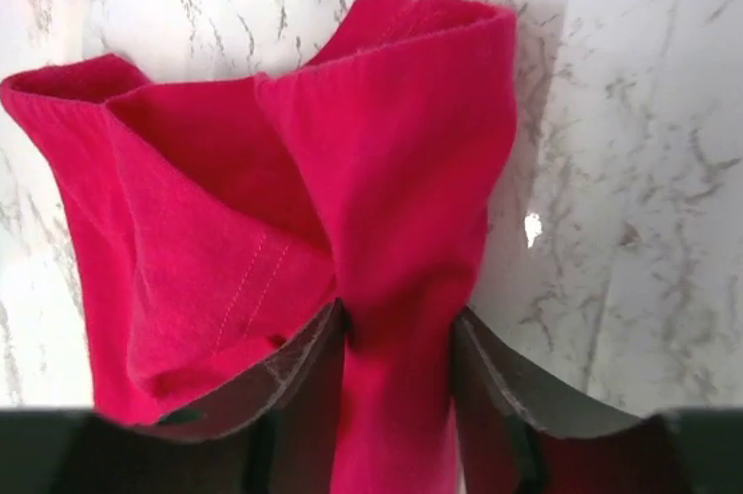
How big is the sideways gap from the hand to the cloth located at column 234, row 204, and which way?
4.8 centimeters to the left
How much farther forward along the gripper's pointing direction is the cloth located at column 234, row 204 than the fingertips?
3.0 centimeters
